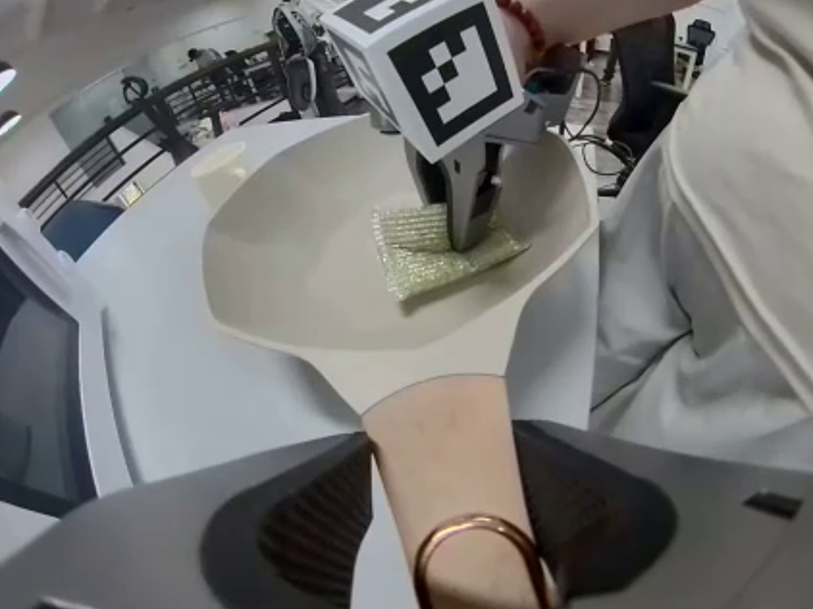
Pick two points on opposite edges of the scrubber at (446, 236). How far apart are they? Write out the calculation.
Actual size: about 6.8 cm
Edge pixels: (436, 205), (462, 280)
Size in pixels = sqrt((462 - 436)^2 + (280 - 205)^2) = 79 px
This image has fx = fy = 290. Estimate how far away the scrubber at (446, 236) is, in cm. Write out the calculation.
Depth = focal length * actual size / size in pixels = 290 * 6.8 / 79 = 25.0 cm
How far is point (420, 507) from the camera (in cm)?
9.5
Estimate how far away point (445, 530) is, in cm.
8.8
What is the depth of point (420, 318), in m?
0.235
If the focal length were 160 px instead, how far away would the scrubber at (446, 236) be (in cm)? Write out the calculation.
Depth = focal length * actual size / size in pixels = 160 * 6.8 / 79 = 13.8 cm
